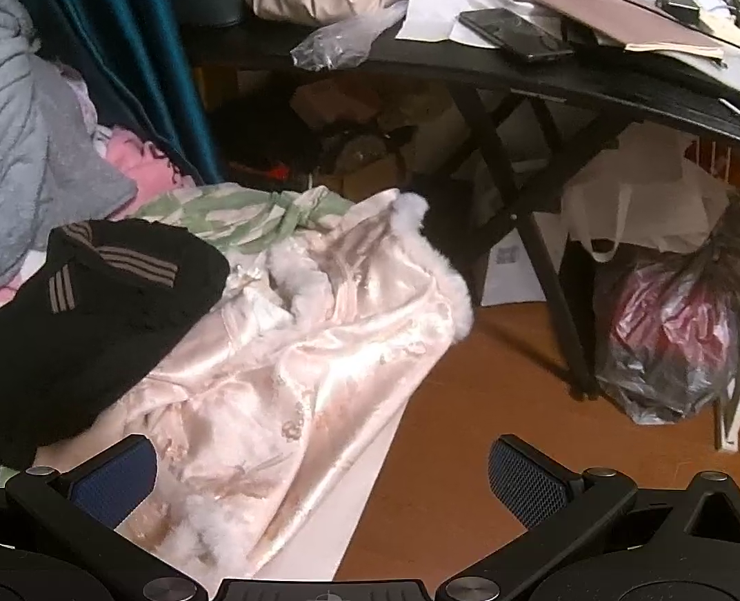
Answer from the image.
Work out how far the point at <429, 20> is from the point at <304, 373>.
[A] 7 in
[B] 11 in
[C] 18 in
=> C
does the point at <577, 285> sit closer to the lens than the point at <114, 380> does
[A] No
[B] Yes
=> A
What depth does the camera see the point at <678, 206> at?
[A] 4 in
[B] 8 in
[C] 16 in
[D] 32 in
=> D
